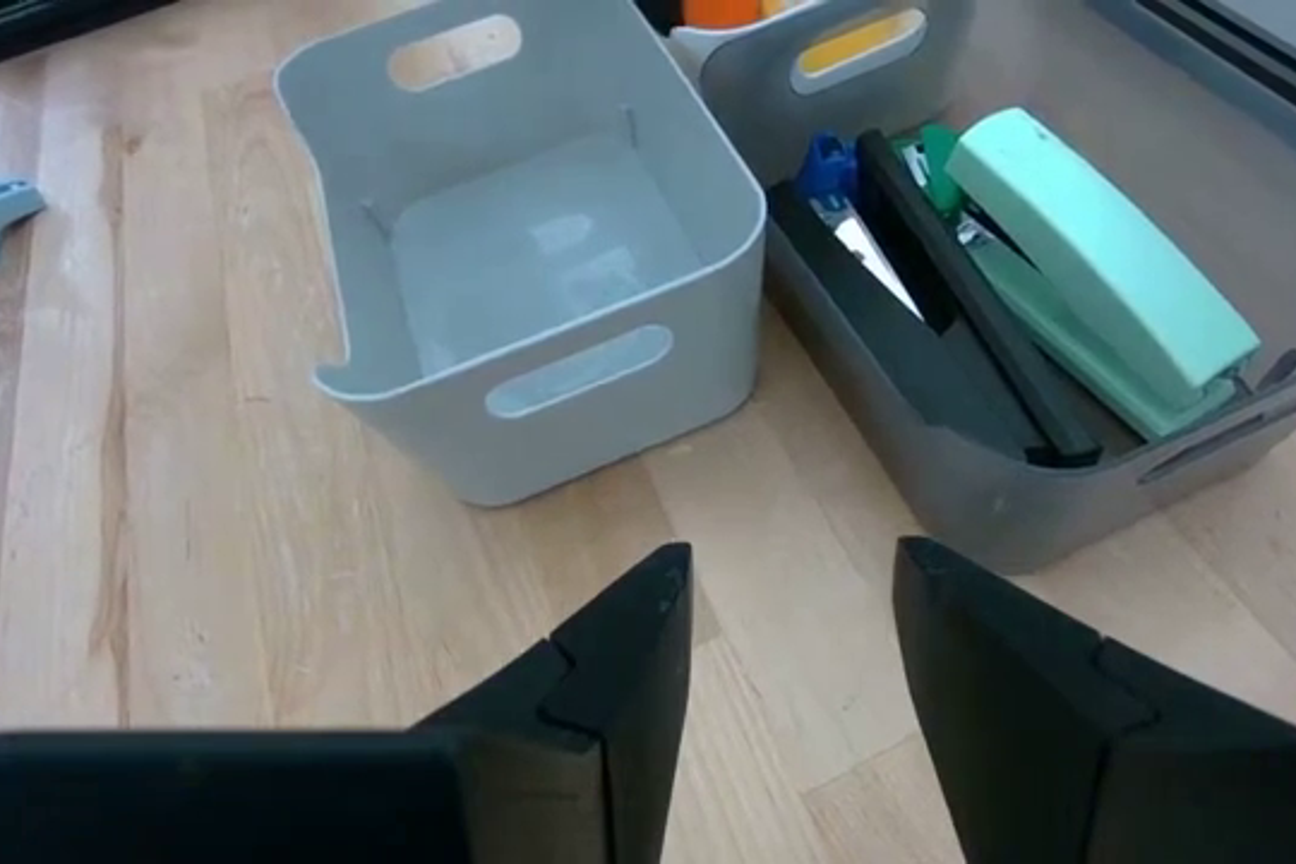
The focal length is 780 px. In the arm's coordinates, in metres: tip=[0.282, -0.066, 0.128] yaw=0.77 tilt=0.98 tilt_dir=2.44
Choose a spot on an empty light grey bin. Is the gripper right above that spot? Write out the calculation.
Empty light grey bin: pixel (522, 411)
Where the gripper would land: (826, 774)
Error right in the picture ≈ -0.080 m
Error up in the picture ≈ 0.091 m
Picture right, in the arm's axes = (cos(yaw), sin(yaw)) = (cos(0.77), sin(0.77)) = (0.718, 0.696)
Picture up, in the arm's axes = (-sin(yaw), cos(yaw)) = (-0.696, 0.718)
Move = error right · picture right + error up · picture up = -0.080 · (0.718, 0.696) + 0.091 · (-0.696, 0.718) = (-0.121, 0.010) m
New position = tip + move = (0.282, -0.066) + (-0.121, 0.010) = (0.161, -0.056) m
Length of the move = √((-0.121)² + 0.010²) = 0.121 m
Lined up (within 0.02 m)? 0.121 ≥ 0.02, so no
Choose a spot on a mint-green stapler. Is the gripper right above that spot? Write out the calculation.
Mint-green stapler: pixel (1098, 274)
Where the gripper would land: (826, 774)
Error right in the picture ≈ 0.096 m
Error up in the picture ≈ 0.130 m
Picture right, in the arm's axes = (cos(yaw), sin(yaw)) = (cos(0.77), sin(0.77)) = (0.718, 0.696)
Picture up, in the arm's axes = (-sin(yaw), cos(yaw)) = (-0.696, 0.718)
Move = error right · picture right + error up · picture up = 0.096 · (0.718, 0.696) + 0.130 · (-0.696, 0.718) = (-0.022, 0.160) m
New position = tip + move = (0.282, -0.066) + (-0.022, 0.160) = (0.260, 0.094) m
Length of the move = √((-0.022)² + 0.160²) = 0.162 m
Lined up (within 0.02 m)? 0.162 ≥ 0.02, so no
